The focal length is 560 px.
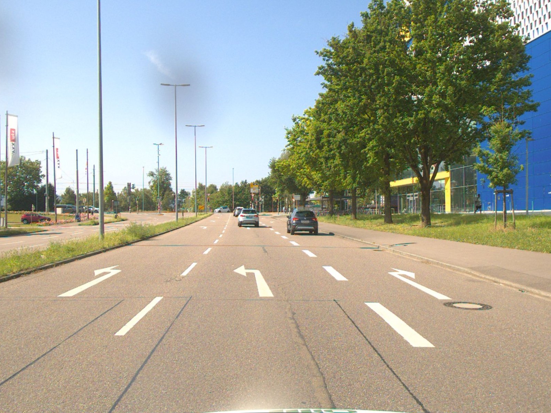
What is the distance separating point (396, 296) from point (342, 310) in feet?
5.97

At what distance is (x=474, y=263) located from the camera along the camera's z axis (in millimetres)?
14686

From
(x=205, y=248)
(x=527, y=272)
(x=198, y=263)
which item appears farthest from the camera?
(x=205, y=248)

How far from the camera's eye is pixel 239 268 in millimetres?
13856

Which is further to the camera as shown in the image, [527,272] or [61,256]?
[61,256]

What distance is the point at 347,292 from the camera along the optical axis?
401 inches

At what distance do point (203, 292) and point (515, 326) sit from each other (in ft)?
17.2

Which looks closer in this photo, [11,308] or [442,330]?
[442,330]

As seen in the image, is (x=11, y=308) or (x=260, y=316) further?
(x=11, y=308)

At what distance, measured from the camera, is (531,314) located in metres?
8.23

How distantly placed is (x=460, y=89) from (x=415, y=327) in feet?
95.1

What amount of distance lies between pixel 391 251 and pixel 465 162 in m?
27.0

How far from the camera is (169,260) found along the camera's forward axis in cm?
1602

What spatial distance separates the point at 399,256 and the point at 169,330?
1267cm

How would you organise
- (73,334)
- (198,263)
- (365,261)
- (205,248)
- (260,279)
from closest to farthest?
1. (73,334)
2. (260,279)
3. (198,263)
4. (365,261)
5. (205,248)

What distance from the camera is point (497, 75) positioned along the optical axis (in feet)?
99.6

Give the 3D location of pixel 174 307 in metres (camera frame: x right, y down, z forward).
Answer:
(-1.55, 1.47, 8.51)

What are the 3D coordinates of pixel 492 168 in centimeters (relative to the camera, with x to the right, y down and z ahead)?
(1004, -167, 2553)

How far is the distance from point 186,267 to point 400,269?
18.0 ft

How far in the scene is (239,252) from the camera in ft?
61.7

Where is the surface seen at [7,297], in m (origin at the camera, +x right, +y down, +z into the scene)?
(-4.48, 1.46, 9.38)

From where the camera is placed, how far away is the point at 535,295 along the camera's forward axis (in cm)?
1006

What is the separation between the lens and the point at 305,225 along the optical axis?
33.9 meters
